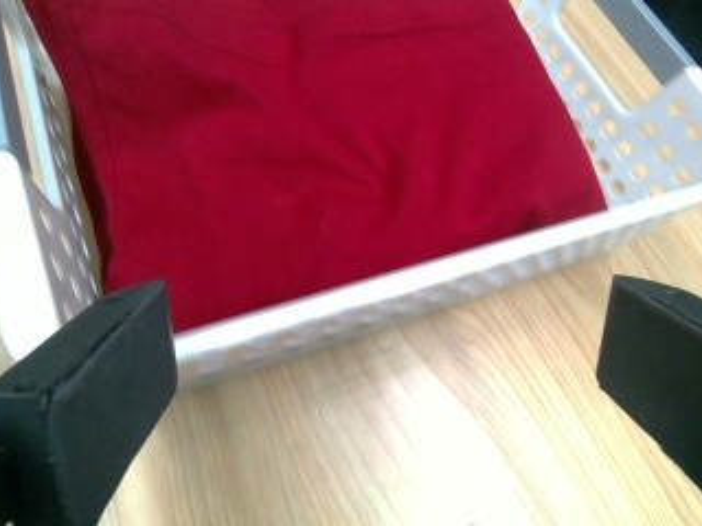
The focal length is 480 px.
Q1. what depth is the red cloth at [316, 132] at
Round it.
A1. Approx. 20 cm

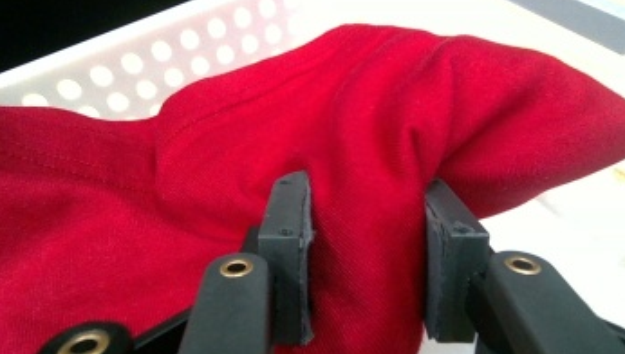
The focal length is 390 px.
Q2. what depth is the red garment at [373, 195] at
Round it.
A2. Approx. 9 cm

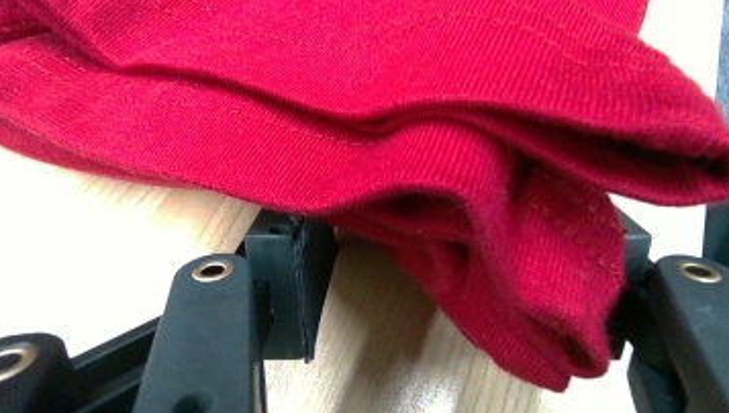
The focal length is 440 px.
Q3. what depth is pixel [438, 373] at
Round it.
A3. Approx. 10 cm

